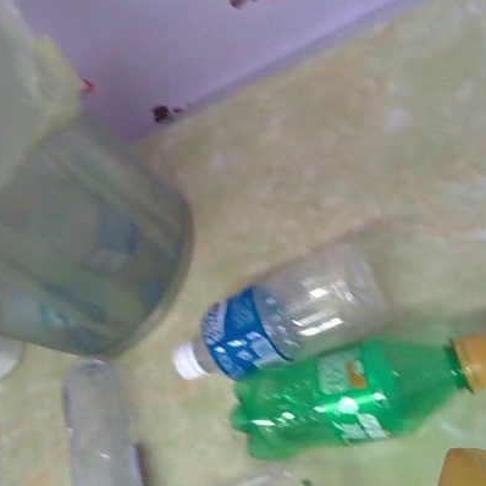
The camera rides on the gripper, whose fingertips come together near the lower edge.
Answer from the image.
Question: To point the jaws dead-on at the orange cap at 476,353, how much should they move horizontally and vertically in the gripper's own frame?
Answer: right 15.1 centimetres; down 6.3 centimetres

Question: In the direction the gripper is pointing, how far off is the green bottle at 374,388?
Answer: 14.8 centimetres

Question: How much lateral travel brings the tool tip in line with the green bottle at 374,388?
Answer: right 10.0 centimetres

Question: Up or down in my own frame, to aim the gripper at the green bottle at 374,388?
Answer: down

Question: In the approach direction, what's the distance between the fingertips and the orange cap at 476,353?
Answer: 14.6 centimetres

